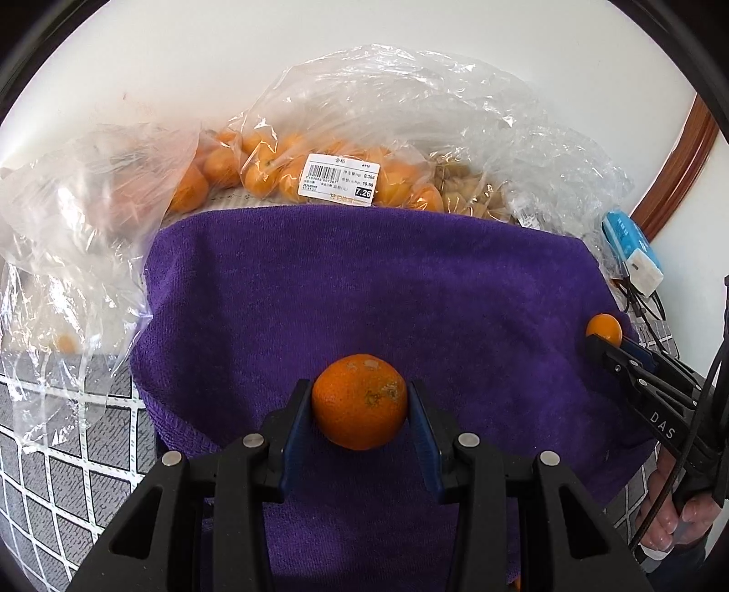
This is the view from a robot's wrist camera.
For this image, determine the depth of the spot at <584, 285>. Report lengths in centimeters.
20.0 centimeters
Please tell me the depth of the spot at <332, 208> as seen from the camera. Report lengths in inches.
6.0 inches
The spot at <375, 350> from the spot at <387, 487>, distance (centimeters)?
7.1 centimeters
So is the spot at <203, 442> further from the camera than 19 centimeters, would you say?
no
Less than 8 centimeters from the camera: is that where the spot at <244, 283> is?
no
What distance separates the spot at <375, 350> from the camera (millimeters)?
147 millimeters
